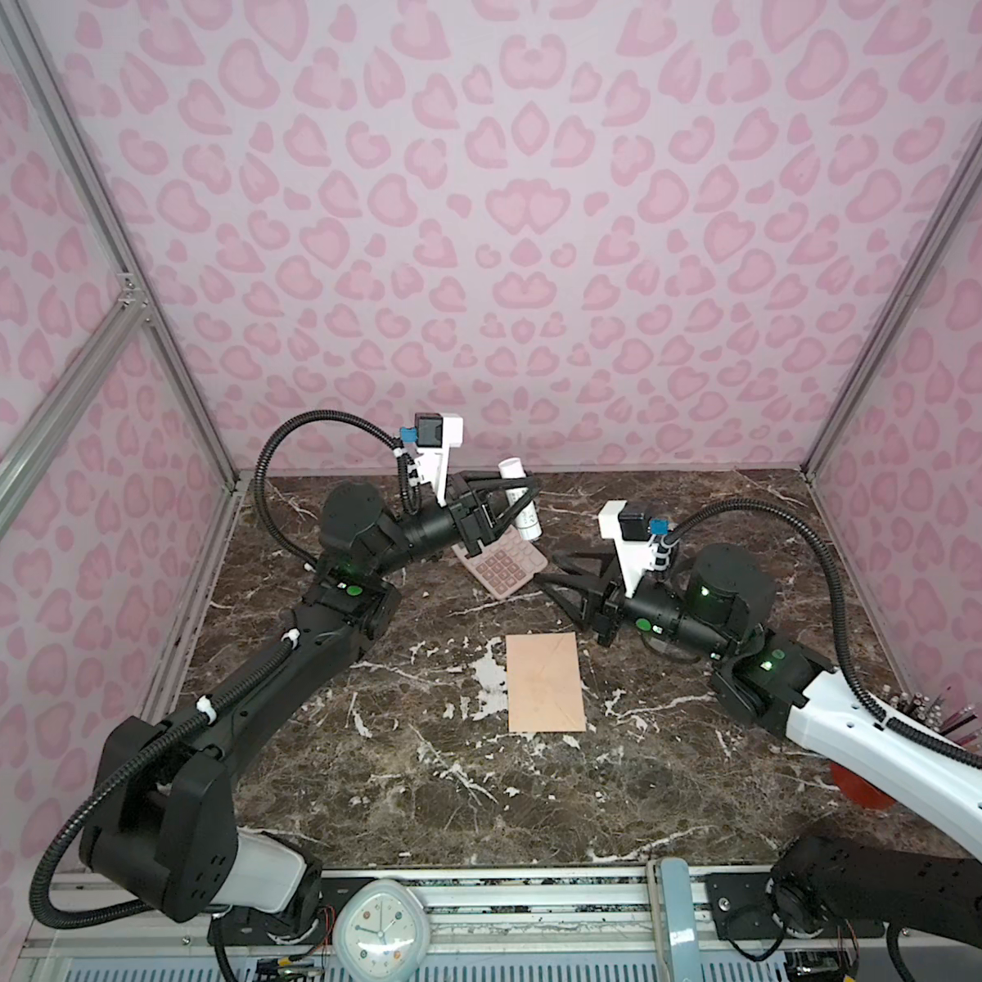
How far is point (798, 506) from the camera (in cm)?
117.6
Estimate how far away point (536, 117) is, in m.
0.811
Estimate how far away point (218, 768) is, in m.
0.425
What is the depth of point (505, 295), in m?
0.990
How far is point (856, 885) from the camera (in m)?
0.587
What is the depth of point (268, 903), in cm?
60.8
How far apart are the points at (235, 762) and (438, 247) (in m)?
0.775
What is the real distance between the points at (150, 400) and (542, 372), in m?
0.669
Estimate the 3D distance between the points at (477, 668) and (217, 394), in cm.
69.0
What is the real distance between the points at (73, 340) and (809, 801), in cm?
118.2
